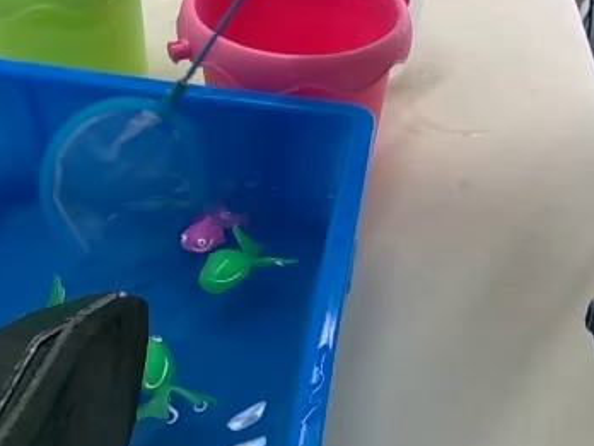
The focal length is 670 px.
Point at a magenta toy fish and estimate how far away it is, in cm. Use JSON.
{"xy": [203, 236], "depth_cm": 28.3}
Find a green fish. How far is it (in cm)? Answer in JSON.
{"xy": [226, 270], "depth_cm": 27.4}
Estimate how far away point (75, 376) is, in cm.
7.1
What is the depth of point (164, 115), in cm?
27.4
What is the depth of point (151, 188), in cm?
28.9
